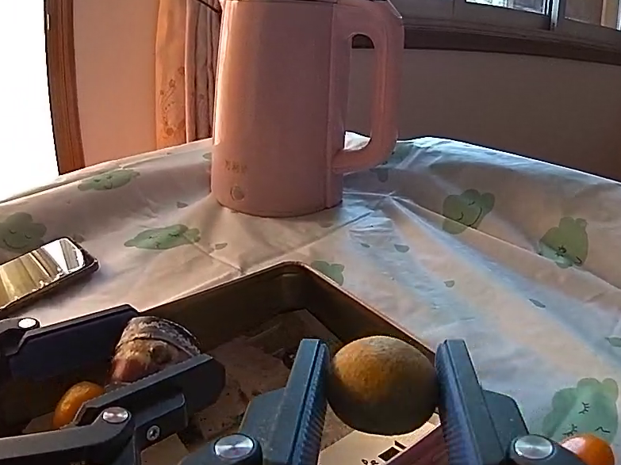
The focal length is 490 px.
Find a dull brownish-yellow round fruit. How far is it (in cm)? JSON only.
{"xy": [382, 387], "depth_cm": 10.4}
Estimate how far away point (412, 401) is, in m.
0.105
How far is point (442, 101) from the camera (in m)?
1.463
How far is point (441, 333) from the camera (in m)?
0.309
